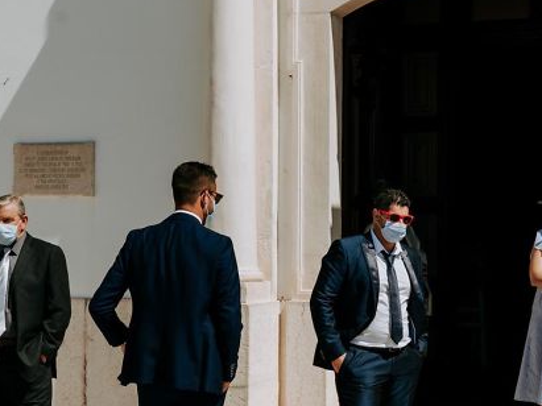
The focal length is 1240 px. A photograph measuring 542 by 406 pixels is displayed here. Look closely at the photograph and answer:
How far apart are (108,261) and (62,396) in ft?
3.26

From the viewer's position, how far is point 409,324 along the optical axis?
6.45 m

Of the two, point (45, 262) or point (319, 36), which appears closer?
point (45, 262)

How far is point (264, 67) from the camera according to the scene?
8376 mm

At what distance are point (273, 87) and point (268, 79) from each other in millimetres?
63

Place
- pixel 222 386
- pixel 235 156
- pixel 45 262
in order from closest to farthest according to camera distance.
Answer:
1. pixel 222 386
2. pixel 45 262
3. pixel 235 156

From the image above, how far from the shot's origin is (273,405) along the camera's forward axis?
814 cm

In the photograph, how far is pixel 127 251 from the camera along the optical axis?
17.2 feet

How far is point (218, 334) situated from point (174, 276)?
296 millimetres

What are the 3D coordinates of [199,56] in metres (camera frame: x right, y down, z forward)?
(-0.48, -0.99, 8.55)

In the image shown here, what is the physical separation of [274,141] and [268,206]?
0.43 metres

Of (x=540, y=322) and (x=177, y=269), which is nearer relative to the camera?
(x=177, y=269)

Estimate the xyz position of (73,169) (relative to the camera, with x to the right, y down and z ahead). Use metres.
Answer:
(-1.38, -0.23, 8.86)

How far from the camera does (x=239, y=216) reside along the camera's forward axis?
8069mm

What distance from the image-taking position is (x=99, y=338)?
861cm

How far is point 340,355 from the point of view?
6.18m

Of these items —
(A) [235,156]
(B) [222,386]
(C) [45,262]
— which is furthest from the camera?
(A) [235,156]

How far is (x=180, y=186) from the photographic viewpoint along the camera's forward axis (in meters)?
5.27

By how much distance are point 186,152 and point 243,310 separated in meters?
1.30

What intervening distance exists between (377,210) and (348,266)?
350mm

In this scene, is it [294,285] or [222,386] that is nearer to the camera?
[222,386]

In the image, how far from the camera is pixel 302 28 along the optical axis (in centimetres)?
842

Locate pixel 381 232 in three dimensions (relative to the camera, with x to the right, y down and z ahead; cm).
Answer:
(57, 15, 641)
